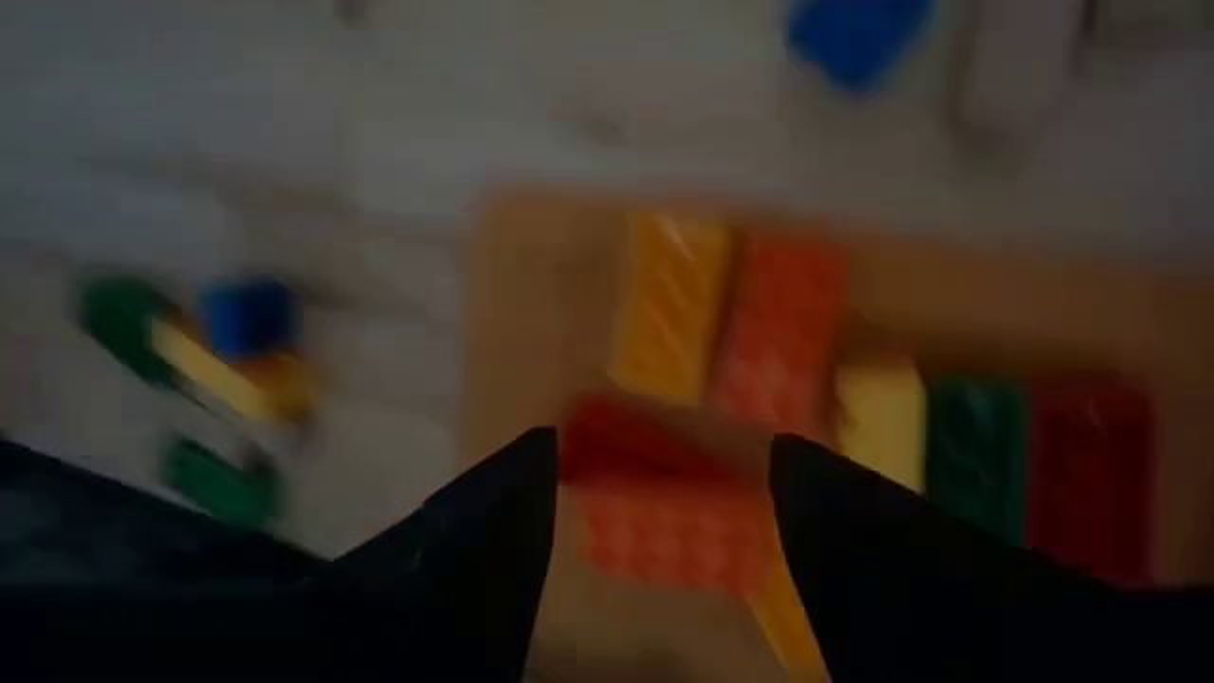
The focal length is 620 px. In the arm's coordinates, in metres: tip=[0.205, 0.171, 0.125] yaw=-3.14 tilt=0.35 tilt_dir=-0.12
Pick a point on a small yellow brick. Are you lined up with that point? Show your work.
Small yellow brick: at (882, 401)
Spot straight below the gripper: (755, 302)
Gap right in the image ≈ 0.043 m
Gap up in the image ≈ -0.025 m
Image right, in the arm's axes = (cos(yaw), sin(yaw)) = (cos(-3.14), sin(-3.14)) = (-1.000, -0.002)
Image up, in the arm's axes = (-sin(yaw), cos(yaw)) = (0.002, -1.000)
Move = gap right × image right + gap up × image up = 0.043 × (-1.000, -0.002) + (-0.025) × (0.002, -1.000) = (-0.043, 0.025) m
Goal = tip + move = (0.205, 0.171) + (-0.043, 0.025) = (0.162, 0.196) m
Length of the move = √((-0.043)² + 0.025²) = 0.050 m
Lined up (within 0.02 m)? 0.050 ≥ 0.02, so no
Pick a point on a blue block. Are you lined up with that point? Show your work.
Blue block: at (251, 306)
Spot straight below the gripper: (755, 302)
Gap right in the image ≈ -0.228 m
Gap up in the image ≈ -0.023 m
Image right, in the arm's axes = (cos(yaw), sin(yaw)) = (cos(-3.14), sin(-3.14)) = (-1.000, -0.002)
Image up, in the arm's axes = (-sin(yaw), cos(yaw)) = (0.002, -1.000)
Move = gap right × image right + gap up × image up = -0.228 × (-1.000, -0.002) + (-0.023) × (0.002, -1.000) = (0.228, 0.023) m
Goal = tip + move = (0.205, 0.171) + (0.228, 0.023) = (0.433, 0.194) m
Length of the move = √(0.228² + 0.023²) = 0.229 m
Lined up (within 0.02 m)? 0.229 ≥ 0.02, so no
